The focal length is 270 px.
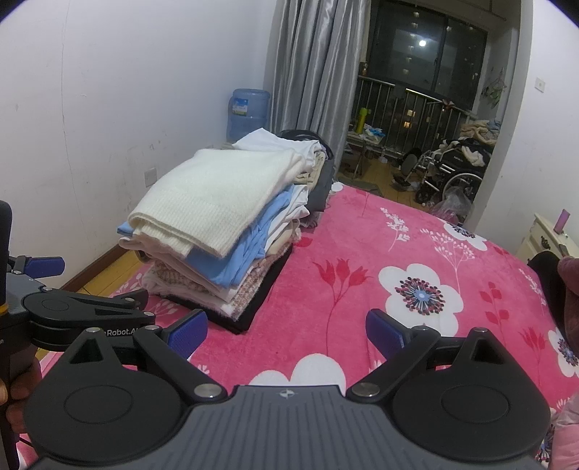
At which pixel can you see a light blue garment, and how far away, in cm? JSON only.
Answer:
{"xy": [239, 249], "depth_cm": 38.3}

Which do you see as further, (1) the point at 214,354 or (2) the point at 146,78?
(2) the point at 146,78

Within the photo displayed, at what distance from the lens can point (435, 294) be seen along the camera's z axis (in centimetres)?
56.9

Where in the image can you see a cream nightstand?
(542, 238)

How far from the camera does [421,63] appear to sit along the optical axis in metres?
2.313

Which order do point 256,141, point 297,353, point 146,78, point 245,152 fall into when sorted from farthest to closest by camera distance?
point 146,78
point 256,141
point 245,152
point 297,353

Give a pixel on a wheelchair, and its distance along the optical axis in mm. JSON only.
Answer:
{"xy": [455, 170], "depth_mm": 1822}

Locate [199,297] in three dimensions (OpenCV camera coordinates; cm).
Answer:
(-14.0, 7.8, 41.2)

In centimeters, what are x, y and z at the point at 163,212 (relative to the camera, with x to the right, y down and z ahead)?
(-16.5, -4.8, 33.4)

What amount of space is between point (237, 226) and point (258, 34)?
1.702 m

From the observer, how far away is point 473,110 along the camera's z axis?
7.526 ft

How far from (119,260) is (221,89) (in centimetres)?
110.7

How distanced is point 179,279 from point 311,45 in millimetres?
1603

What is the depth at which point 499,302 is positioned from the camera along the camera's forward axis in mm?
578

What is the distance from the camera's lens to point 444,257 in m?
0.704

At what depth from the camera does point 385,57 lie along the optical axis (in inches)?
94.92

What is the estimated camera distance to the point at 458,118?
2.406 m

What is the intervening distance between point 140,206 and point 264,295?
26.5 centimetres

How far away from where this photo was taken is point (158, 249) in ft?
1.182

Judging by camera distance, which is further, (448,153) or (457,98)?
(457,98)
